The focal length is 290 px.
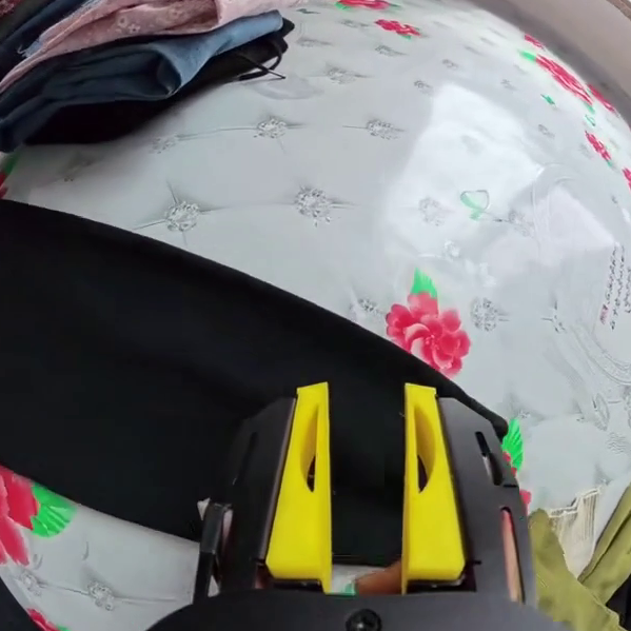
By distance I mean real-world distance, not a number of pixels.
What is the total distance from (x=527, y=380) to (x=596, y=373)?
0.460 feet

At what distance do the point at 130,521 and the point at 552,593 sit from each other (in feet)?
1.47

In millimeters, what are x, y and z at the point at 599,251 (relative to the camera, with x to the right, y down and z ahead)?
(419, -133, 320)

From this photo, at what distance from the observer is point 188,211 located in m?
0.27

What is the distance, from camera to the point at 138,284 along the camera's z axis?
0.768 feet

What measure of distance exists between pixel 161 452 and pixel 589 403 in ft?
1.54

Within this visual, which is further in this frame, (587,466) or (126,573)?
(587,466)

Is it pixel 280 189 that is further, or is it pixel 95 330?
pixel 280 189

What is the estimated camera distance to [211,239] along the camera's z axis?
263mm

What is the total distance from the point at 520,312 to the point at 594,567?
1.230 feet

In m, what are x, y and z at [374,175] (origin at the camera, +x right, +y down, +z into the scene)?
(0.057, -0.149, 0.297)

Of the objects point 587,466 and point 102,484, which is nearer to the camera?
point 102,484

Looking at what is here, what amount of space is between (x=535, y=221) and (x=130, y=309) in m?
0.45

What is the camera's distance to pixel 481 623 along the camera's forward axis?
26 millimetres

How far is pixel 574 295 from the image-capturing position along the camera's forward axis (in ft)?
0.95

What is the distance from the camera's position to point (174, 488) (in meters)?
0.20

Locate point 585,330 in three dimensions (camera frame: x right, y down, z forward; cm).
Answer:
(33.8, -0.5, 27.8)

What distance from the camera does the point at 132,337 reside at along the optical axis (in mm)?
222

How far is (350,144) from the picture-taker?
0.31m

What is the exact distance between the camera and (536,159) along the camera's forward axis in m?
0.35

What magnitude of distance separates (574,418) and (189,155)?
52.5 centimetres
